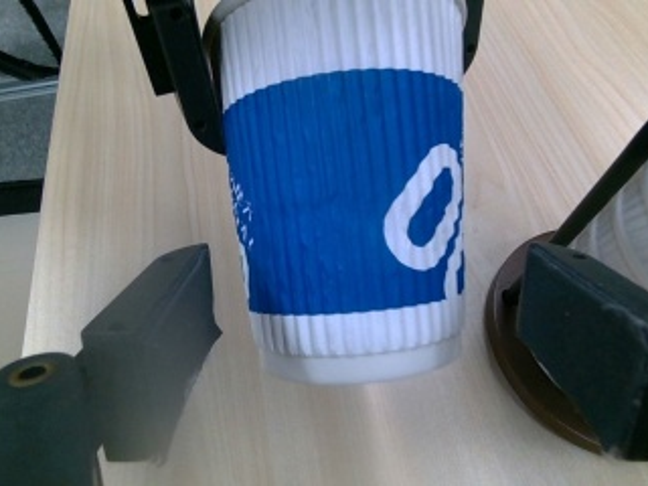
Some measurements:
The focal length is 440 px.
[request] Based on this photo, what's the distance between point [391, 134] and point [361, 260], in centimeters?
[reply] 2.3 centimeters.
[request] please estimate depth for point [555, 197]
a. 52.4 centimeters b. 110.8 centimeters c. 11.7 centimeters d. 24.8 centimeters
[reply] d
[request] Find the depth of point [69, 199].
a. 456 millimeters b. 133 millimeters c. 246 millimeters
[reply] c
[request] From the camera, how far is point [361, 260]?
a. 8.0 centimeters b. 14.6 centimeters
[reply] a
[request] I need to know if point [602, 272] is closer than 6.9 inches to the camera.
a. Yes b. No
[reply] a
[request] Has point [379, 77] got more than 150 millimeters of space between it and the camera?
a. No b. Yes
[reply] a
